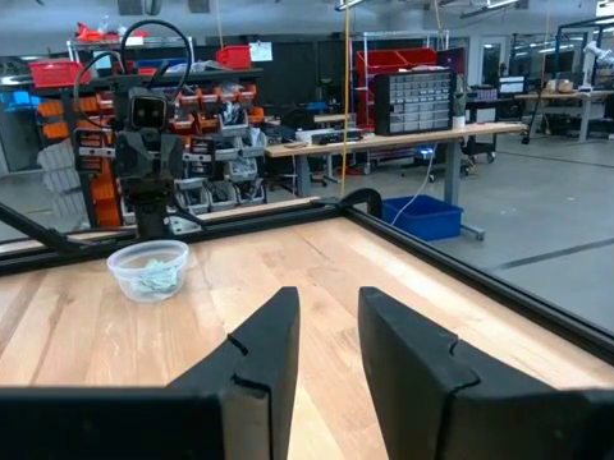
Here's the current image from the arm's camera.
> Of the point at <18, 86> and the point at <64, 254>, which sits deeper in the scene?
point at <18, 86>
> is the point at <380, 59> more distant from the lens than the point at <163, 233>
Yep.
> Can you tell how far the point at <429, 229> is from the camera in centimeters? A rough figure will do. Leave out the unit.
297
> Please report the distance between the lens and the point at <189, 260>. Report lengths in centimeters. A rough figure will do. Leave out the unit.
65
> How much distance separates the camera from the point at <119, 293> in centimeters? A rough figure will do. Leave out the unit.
55
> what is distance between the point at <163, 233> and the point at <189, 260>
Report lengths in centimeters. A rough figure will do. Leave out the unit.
10
